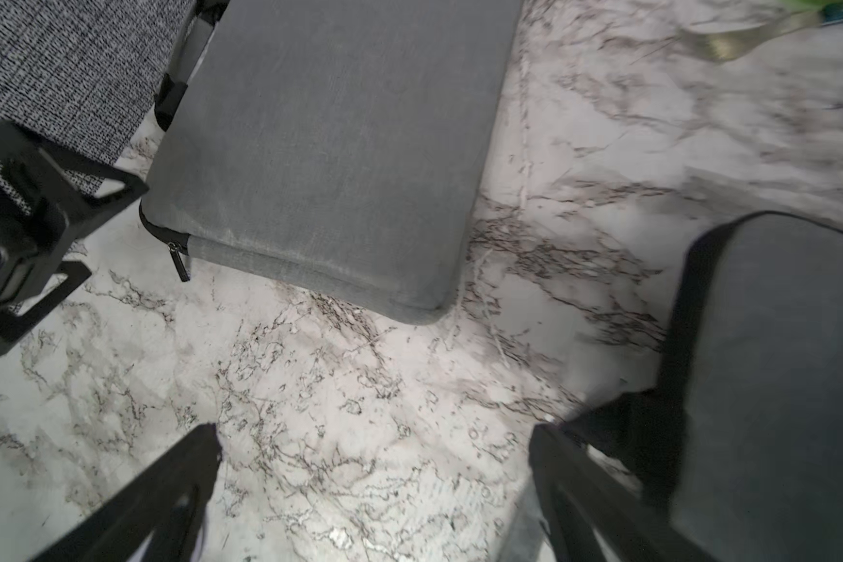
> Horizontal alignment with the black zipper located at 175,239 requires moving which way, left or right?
That's left.
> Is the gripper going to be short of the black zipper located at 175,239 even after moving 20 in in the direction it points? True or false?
False.
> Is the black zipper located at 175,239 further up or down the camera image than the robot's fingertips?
The black zipper located at 175,239 is further up in the camera image.
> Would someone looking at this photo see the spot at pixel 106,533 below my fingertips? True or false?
True.
